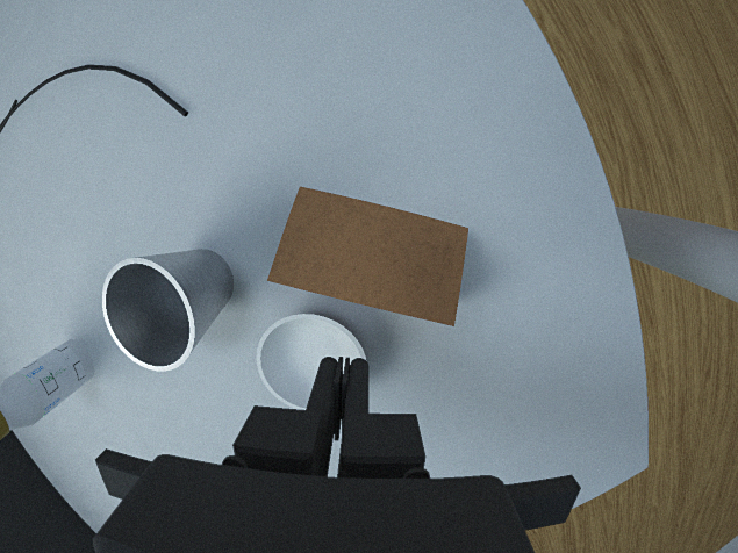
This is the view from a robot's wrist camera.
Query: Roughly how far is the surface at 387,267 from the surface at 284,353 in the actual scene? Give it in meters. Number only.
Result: 0.101
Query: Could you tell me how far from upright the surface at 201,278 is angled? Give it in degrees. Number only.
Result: 8
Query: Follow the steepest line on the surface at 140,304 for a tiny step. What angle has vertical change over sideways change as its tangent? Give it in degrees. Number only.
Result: 82
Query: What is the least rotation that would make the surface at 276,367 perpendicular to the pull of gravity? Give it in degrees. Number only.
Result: 51
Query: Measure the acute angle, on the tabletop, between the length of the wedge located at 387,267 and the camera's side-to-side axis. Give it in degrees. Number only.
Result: 14
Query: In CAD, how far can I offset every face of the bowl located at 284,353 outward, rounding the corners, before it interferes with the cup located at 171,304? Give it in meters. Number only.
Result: 0.032
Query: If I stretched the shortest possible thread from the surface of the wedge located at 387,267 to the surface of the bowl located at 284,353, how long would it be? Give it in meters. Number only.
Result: 0.019
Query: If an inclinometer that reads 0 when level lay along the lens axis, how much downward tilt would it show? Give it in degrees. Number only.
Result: 75
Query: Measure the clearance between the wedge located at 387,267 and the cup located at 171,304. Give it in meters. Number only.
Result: 0.034
